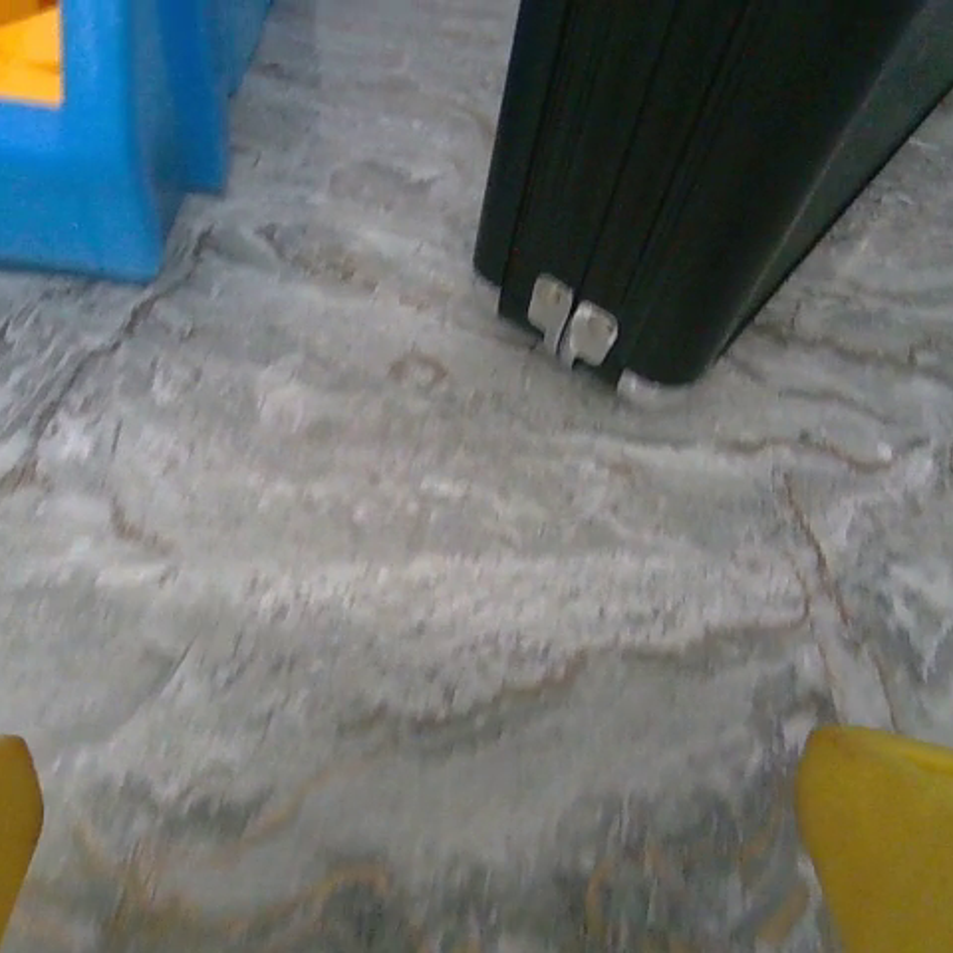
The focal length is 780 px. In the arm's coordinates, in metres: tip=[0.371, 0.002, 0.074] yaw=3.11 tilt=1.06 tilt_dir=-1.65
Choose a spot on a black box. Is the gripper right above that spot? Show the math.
Black box: pixel (707, 159)
Spot straight below the gripper: (391, 856)
Error right in the picture ≈ 0.051 m
Error up in the picture ≈ 0.100 m
Picture right, in the arm's axes = (cos(yaw), sin(yaw)) = (cos(3.11), sin(3.11)) = (-1.000, 0.032)
Picture up, in the arm's axes = (-sin(yaw), cos(yaw)) = (-0.032, -1.000)
Move = error right × picture right + error up × picture up = 0.051 × (-1.000, 0.032) + 0.100 × (-0.032, -1.000) = (-0.054, -0.098) m
Goal = tip + move = (0.371, 0.002) + (-0.054, -0.098) = (0.317, -0.096) m
Length of the move = √((-0.054)² + (-0.098)²) = 0.112 m
Lined up (within 0.02 m)? 0.112 ≥ 0.02, so no
